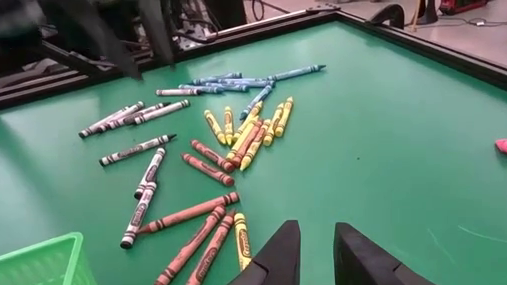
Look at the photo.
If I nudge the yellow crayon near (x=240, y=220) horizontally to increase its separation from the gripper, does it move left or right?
left
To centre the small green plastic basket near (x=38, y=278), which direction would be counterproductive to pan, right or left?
right
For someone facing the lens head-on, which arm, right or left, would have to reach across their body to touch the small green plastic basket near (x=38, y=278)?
left
